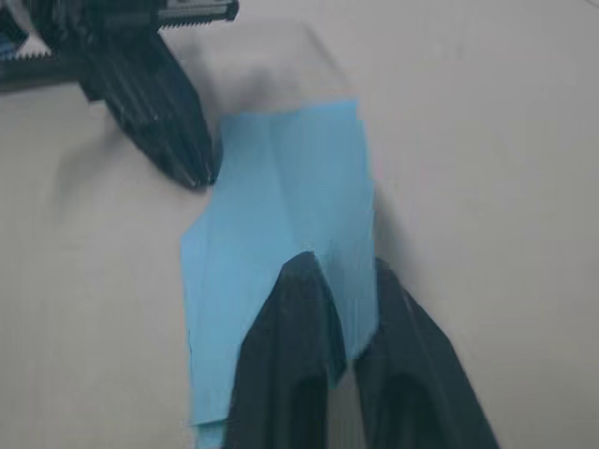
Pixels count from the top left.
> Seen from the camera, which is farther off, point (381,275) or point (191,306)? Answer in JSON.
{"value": "point (191,306)"}
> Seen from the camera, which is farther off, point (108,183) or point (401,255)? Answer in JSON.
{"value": "point (108,183)"}
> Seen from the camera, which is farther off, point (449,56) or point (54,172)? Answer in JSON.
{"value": "point (449,56)"}
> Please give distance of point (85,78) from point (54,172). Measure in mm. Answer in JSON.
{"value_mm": 49}
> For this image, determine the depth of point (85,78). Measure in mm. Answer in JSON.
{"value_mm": 144}
